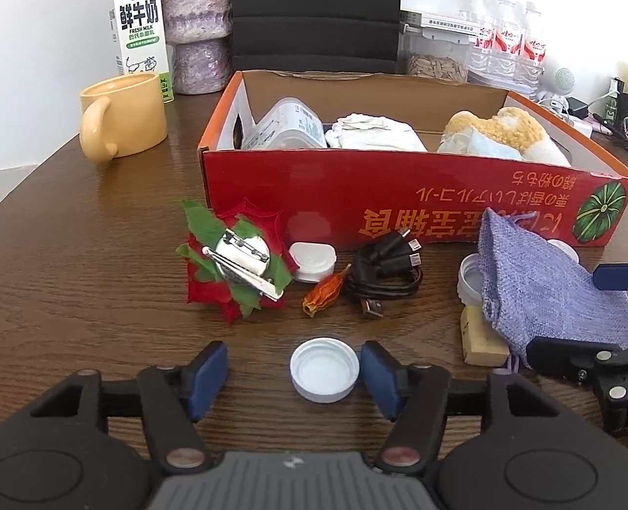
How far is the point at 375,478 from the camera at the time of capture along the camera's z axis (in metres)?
0.053

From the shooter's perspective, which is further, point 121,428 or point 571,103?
point 571,103

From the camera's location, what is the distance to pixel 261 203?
197 millimetres

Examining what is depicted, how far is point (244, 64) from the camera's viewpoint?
0.513 metres

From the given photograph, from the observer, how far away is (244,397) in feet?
0.492

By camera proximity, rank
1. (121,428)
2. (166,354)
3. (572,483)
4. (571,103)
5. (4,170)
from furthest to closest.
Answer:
(4,170) > (571,103) > (166,354) > (121,428) > (572,483)

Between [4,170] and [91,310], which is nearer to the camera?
[91,310]

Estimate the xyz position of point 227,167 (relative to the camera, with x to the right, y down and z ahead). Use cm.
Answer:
(-4.4, -4.5, 18.1)

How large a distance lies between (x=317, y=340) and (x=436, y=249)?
0.378 ft

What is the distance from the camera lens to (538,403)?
75 mm

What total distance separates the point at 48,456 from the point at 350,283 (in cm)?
16.2

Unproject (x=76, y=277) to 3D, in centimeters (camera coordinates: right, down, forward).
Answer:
(-15.4, 1.4, 20.3)

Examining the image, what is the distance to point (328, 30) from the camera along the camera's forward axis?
1.570ft

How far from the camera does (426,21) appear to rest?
421 mm

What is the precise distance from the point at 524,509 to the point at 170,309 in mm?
186

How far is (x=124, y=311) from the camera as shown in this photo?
18.4 centimetres

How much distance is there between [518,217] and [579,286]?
2.52 inches
